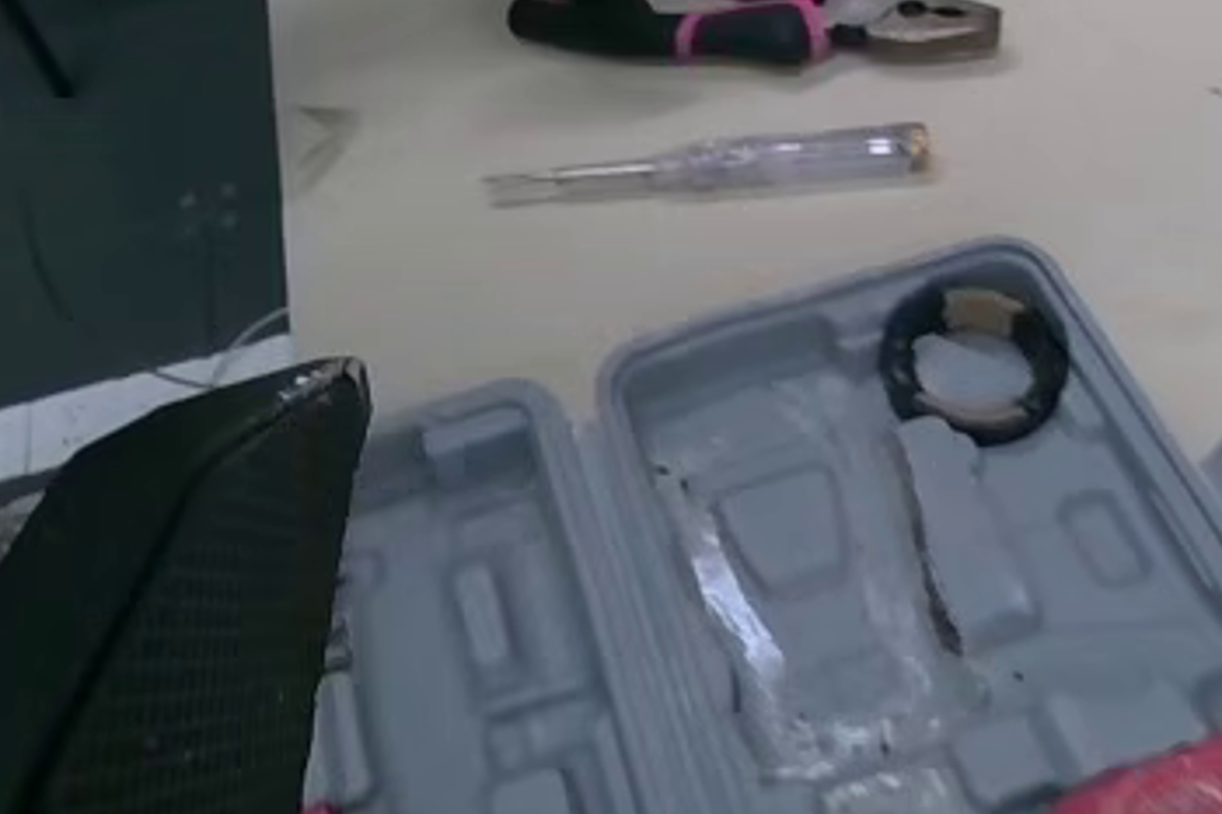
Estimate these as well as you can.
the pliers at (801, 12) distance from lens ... 425 mm
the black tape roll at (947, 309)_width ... 45 mm
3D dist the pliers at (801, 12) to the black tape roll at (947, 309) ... 120 mm
